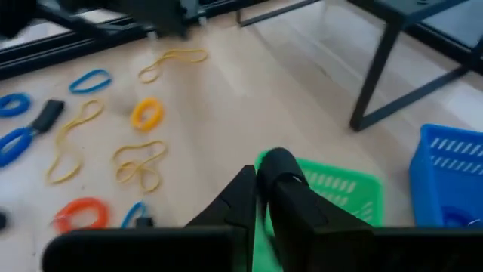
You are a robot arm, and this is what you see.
Which half of the frame is the better place to drop a tool that must not touch the part of the blue basket at (447, 162), right or left? -> Left
Would nudging the camera leftward bring the green basket at (351, 188) closer to the middle of the view? -> No
